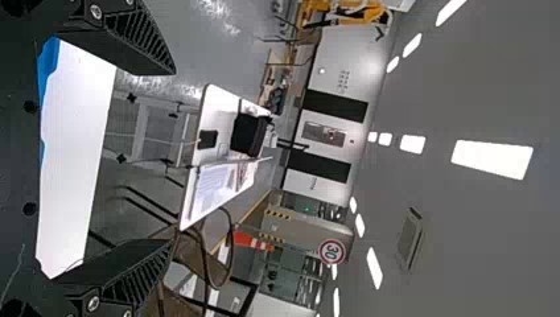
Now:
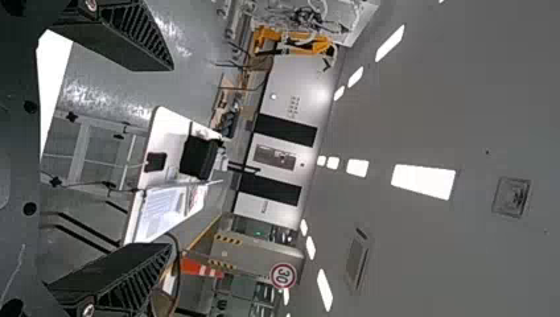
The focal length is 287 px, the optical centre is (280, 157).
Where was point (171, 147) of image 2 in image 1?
[221, 124]
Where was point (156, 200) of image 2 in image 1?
[209, 176]
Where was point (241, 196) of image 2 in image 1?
[289, 172]
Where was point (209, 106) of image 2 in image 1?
[257, 83]
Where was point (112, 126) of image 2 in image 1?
[168, 105]
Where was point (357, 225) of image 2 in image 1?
[410, 204]
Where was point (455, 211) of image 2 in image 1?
[528, 193]
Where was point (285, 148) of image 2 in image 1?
[334, 124]
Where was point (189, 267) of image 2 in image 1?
[241, 239]
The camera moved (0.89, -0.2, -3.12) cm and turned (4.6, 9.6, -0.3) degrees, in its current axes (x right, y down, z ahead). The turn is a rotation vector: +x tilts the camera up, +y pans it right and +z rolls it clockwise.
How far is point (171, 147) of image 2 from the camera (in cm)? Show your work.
In image 1: (221, 124)
Lens distortion: small
With the camera's turn undone = (221, 124) rotated by (-4.6, -9.6, 0.3) degrees = (169, 146)
Disparity in x = 169 - 171 = -2 px, too small to triangulate
Depth by eye ≈ 128.5 cm
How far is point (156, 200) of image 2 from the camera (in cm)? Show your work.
In image 1: (209, 176)
Lens distortion: small
With the camera's turn undone = (209, 176) rotated by (-4.6, -9.6, 0.3) degrees = (154, 201)
Disparity in x = 154 - 156 = -2 px, too small to triangulate
Depth by eye ≈ 123.5 cm
